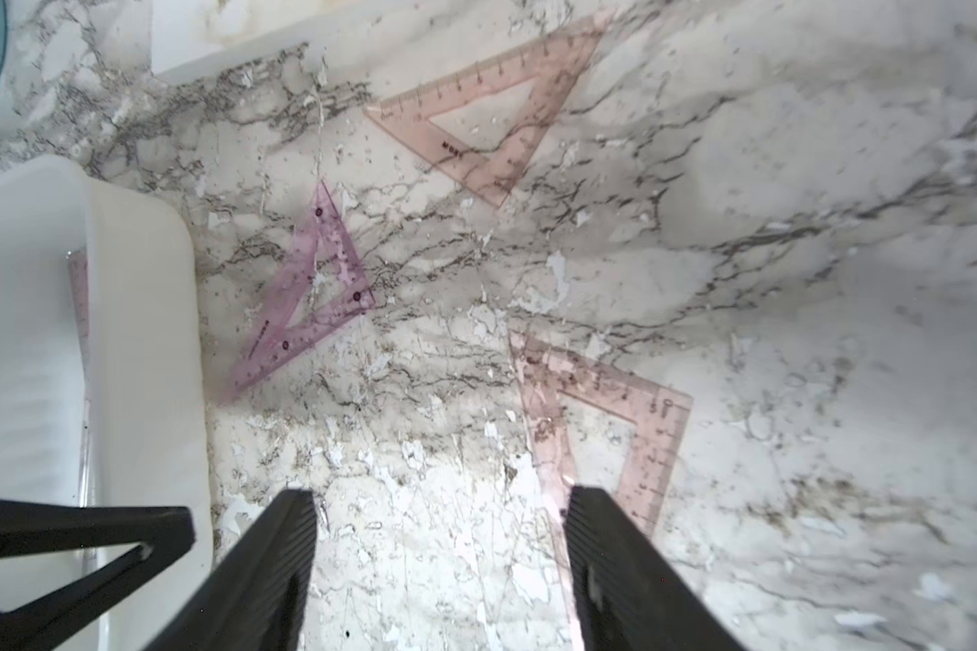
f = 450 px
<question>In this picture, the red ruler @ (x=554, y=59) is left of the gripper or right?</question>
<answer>right</answer>
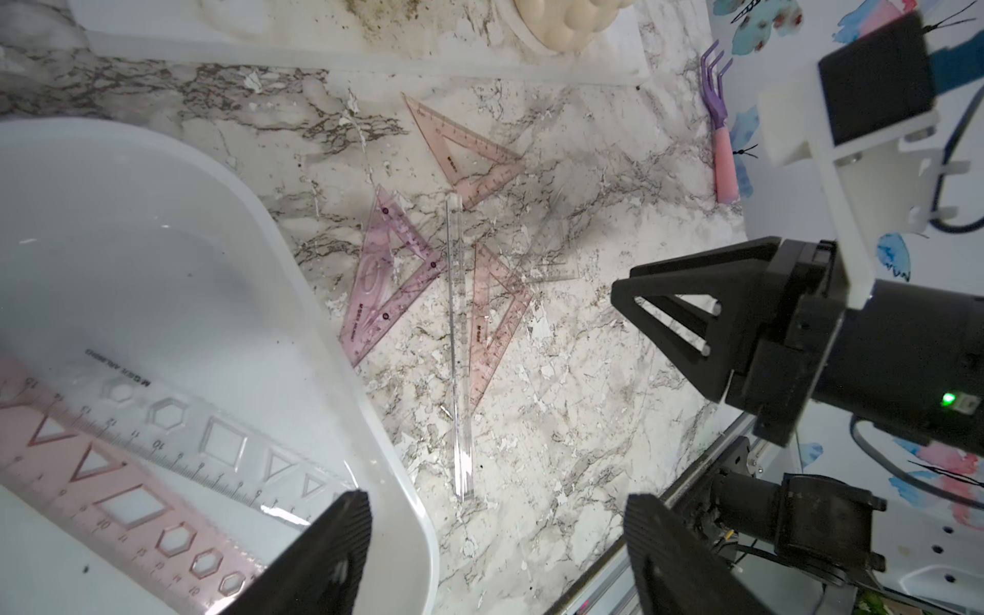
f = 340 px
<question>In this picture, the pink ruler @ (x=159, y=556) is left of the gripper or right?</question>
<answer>left</answer>
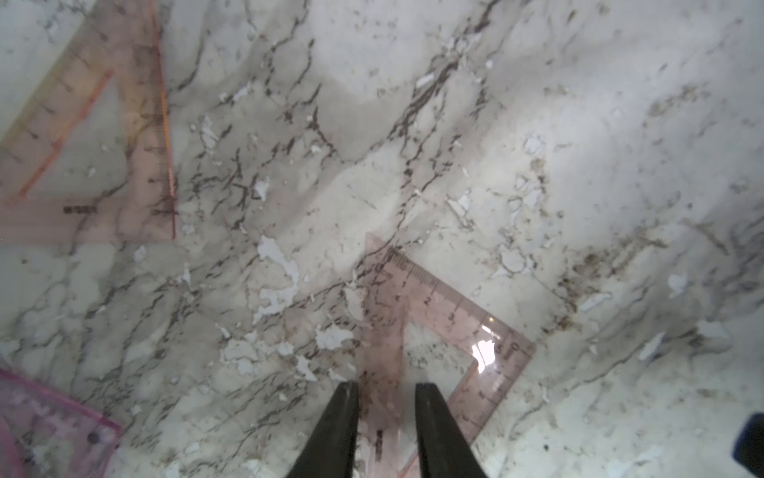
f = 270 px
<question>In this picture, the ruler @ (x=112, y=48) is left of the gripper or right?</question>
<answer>left</answer>
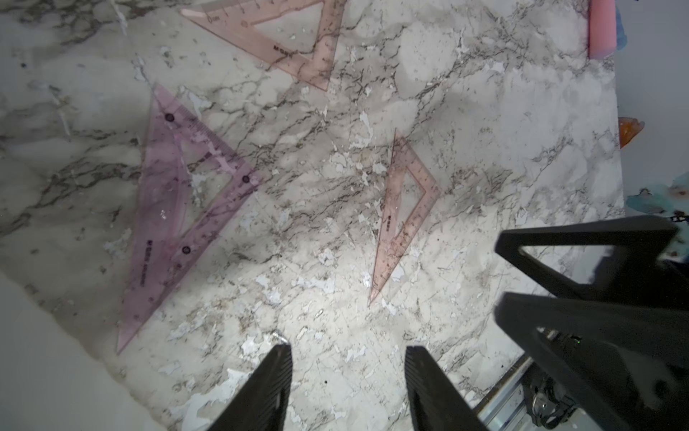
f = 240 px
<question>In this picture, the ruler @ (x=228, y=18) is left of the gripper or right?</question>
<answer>left</answer>
